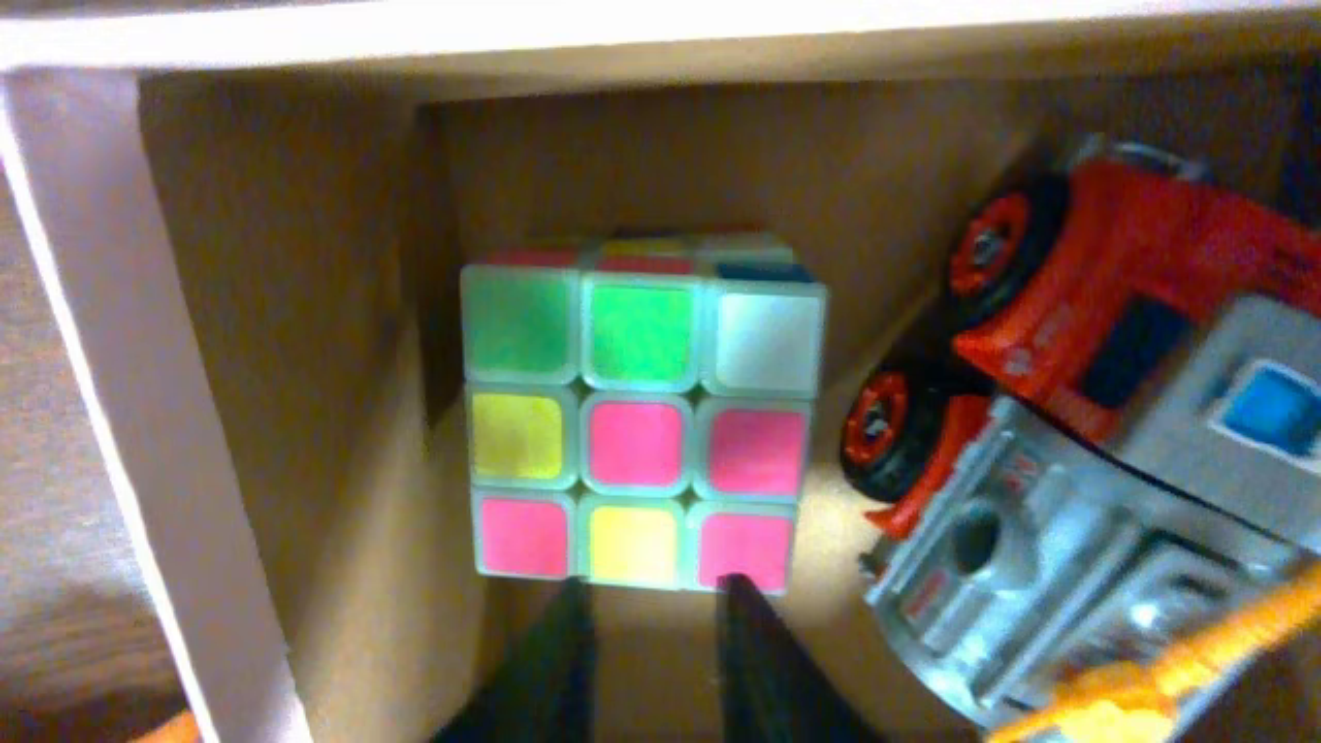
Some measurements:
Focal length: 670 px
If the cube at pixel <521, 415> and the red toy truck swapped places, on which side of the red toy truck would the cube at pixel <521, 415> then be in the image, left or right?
right
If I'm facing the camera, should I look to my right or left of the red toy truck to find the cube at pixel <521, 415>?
right
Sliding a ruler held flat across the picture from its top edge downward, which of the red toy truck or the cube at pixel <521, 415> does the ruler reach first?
the red toy truck
